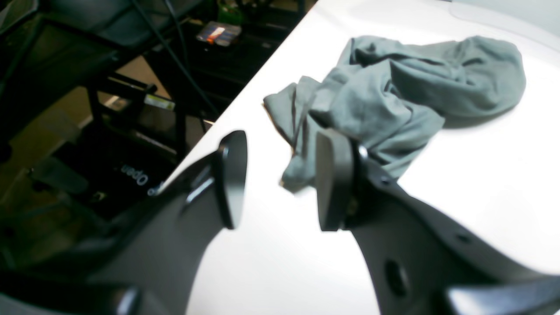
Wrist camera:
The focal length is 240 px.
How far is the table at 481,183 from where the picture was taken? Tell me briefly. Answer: About 27.5 cm.
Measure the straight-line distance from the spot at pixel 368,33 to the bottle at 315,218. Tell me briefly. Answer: I can't answer that: there isn't a bottle in the photo.
